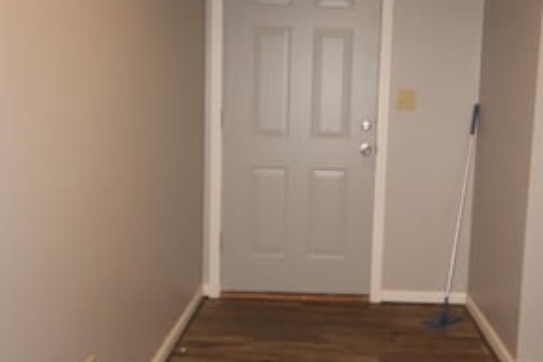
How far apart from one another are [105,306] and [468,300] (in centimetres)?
221

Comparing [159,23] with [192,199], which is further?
[192,199]

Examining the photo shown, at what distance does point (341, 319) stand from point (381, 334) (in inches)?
10.9

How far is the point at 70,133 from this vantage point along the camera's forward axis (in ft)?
5.76

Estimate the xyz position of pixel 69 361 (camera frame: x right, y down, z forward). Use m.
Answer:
(-0.56, 0.51, 1.81)

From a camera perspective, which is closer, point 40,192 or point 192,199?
point 40,192

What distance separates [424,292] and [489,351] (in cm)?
68

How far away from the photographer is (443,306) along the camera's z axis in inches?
137

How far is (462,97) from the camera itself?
3.36 metres

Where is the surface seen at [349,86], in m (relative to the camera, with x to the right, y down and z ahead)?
(0.46, -0.55, 3.43)

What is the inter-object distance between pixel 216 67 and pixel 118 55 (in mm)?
1389

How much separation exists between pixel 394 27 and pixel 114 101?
6.08 feet

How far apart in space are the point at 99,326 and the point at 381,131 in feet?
6.50

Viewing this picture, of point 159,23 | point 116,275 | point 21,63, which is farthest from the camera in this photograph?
point 159,23

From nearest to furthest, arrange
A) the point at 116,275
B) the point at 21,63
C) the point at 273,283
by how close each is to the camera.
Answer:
the point at 21,63, the point at 116,275, the point at 273,283

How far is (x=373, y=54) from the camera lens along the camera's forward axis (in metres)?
3.39

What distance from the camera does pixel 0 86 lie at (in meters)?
1.39

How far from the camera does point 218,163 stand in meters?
3.57

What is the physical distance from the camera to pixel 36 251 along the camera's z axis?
62.4 inches

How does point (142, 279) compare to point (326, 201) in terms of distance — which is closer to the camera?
point (142, 279)

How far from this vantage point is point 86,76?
1846 millimetres

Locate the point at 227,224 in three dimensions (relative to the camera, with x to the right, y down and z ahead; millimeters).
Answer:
(-243, 256, 3637)

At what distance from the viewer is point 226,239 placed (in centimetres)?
366
